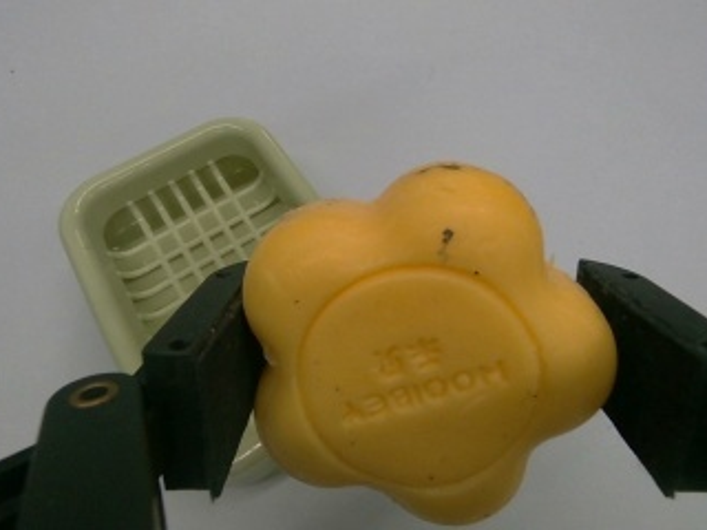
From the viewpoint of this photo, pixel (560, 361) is 6.9 cm away.
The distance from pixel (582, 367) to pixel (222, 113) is 21.0 cm.
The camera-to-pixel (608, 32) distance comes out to 25.6 cm.
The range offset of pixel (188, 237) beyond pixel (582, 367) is 11.8 cm.
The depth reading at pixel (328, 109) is 23.5 cm.
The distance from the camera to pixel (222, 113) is 23.4 cm.
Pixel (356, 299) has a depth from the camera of 6.8 cm.
